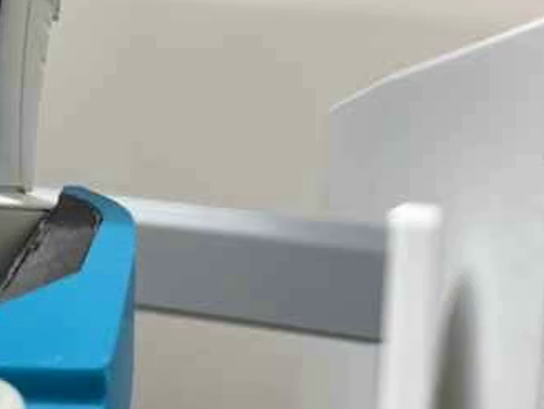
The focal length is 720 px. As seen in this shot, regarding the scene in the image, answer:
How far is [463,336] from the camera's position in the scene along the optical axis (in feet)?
1.130

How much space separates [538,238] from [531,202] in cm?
1.5

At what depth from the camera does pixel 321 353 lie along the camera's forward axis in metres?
0.547

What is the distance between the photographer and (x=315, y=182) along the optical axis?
3.251ft

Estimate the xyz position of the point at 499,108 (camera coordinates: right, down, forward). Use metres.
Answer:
(0.099, -0.043, 0.331)

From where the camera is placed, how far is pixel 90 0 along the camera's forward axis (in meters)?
1.043

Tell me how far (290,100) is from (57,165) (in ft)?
1.148

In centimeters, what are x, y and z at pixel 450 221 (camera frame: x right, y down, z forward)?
(8.6, 0.8, 36.8)

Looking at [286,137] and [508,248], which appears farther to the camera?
[286,137]

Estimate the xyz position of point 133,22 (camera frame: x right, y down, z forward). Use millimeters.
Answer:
(-202, -268, 1033)

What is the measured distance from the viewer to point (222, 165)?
100.3cm

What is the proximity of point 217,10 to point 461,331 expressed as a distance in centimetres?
77.6

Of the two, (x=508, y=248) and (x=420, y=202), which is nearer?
(x=508, y=248)

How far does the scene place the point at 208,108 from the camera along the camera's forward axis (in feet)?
3.322

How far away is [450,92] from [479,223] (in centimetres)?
7.8

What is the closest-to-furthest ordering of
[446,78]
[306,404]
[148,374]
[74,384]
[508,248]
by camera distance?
[74,384], [508,248], [446,78], [306,404], [148,374]

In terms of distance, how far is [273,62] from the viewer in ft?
3.331

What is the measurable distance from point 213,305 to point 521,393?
0.414ft

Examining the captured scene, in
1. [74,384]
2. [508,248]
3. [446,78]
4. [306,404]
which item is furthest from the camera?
[306,404]

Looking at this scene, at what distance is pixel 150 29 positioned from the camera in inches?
40.57

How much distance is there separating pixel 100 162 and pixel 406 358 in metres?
0.782

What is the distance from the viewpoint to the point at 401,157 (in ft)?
1.449
